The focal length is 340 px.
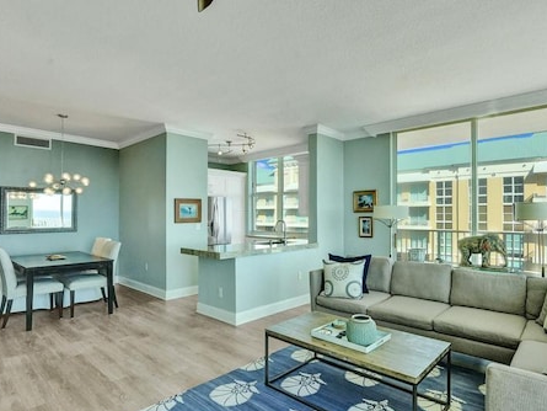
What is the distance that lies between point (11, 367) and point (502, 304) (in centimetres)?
443

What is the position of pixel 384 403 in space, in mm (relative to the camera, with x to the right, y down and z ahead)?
(790, 1401, 2321)

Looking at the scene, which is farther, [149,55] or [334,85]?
[334,85]

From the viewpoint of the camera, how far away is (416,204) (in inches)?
202

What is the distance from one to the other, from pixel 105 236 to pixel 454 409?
6.30 meters

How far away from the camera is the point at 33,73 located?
136 inches

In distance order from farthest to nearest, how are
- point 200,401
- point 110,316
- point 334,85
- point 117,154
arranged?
point 117,154 > point 110,316 > point 334,85 > point 200,401

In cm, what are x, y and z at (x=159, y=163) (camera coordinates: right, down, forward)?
(-183, -68, 567)

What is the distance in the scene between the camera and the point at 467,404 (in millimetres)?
2264

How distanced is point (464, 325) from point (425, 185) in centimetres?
279

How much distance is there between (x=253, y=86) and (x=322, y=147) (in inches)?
80.4

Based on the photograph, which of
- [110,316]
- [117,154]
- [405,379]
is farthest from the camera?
[117,154]

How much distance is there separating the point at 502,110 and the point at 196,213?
15.6 feet

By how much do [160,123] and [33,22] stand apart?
2.83 metres

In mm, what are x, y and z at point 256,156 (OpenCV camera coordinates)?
(-372, -1123, 7970)

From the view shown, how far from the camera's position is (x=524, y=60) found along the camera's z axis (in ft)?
9.79

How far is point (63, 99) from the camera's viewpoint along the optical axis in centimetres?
420

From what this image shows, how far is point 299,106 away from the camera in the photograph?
4.42m

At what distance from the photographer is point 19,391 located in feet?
8.77

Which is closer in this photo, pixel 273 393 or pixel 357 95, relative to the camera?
pixel 273 393

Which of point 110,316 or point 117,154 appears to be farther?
point 117,154

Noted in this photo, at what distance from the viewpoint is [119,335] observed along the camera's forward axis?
3.87 meters

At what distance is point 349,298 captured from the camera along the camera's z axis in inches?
139
